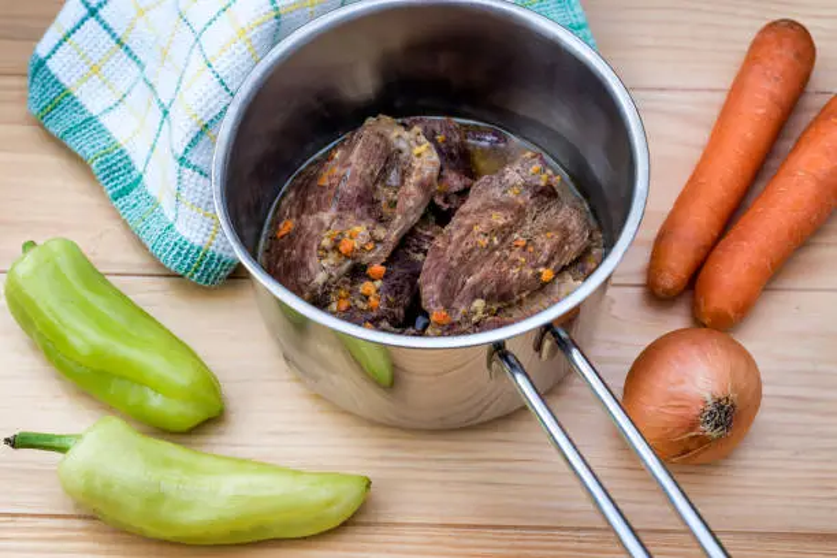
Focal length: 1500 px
<question>Compute the real length of the carrot near 732,153. Answer in centimeters.</question>
<answer>16.9</answer>
<question>Need the closer of the onion near 694,394 and the carrot near 732,153 to the camera.</question>
<answer>onion</answer>
<question>Can u tell how long the chunk of meat near 352,205 is
Answer in centimeters.</question>
<answer>10.5</answer>
<question>Give the depth of the chunk of meat near 352,205 relative to the camera. Answer in centimeters.</question>
<answer>76.9</answer>
<question>will need to grip the onion near 694,394, how wide is it
Answer in centimeters.</question>
<answer>6.5</answer>
<question>The chunk of meat near 352,205 width (centimeters)?</question>
<answer>6.0</answer>
<question>How broad is the carrot near 732,153 (centimeters)?</question>
<answer>3.1</answer>
